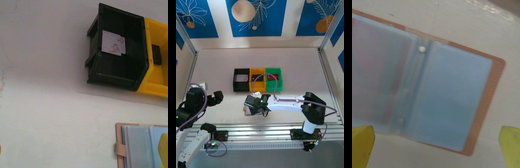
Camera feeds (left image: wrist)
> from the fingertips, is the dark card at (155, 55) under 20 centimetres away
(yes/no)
no
